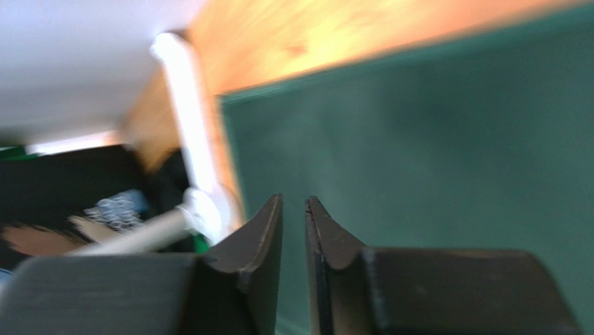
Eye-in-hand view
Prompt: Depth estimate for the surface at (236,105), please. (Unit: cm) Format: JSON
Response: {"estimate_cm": 28}

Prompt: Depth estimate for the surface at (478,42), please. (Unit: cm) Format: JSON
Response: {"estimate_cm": 15}

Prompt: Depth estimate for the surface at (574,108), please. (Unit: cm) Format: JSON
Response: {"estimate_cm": 13}

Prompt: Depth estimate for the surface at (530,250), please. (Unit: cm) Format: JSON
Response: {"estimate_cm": 15}

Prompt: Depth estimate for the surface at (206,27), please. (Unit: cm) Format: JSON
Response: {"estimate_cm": 28}

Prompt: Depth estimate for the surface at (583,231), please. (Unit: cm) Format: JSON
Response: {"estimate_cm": 14}

